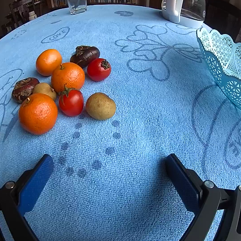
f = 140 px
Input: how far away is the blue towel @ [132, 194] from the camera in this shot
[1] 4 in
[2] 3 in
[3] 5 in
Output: 1
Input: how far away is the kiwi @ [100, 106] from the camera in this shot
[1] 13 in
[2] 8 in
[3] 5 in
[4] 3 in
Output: 3
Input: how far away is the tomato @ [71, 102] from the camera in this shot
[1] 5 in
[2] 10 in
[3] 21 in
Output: 1
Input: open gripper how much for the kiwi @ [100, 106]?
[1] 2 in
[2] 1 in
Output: 2
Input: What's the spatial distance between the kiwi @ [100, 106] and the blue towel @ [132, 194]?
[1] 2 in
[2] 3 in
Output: 2
